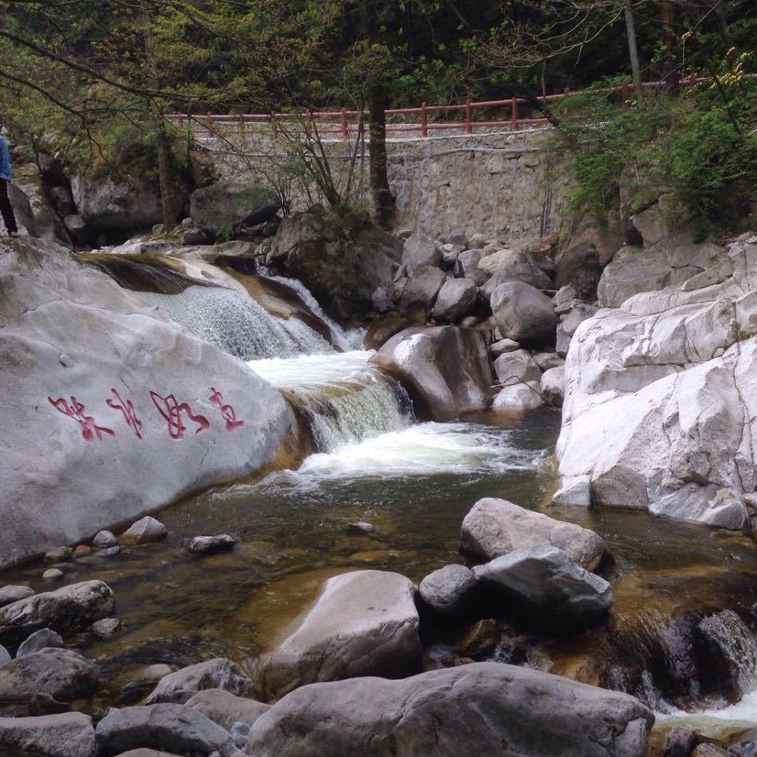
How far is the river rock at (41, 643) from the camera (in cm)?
495.3
